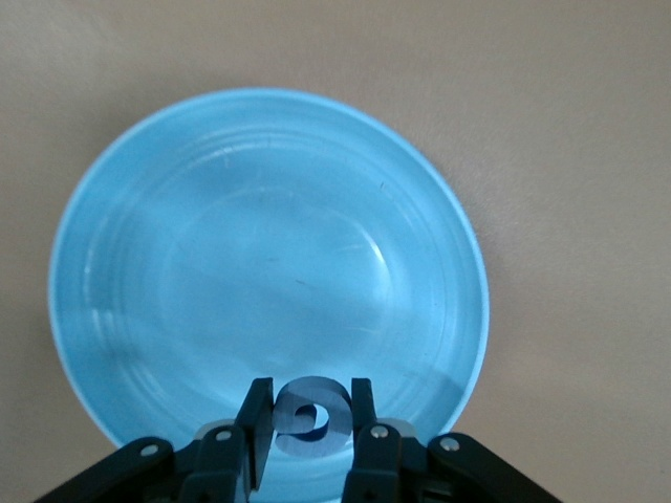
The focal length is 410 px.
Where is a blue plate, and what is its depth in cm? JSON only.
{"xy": [262, 262], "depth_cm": 19.5}
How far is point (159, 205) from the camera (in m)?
0.188
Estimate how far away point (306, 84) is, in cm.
18.5
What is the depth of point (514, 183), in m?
0.189
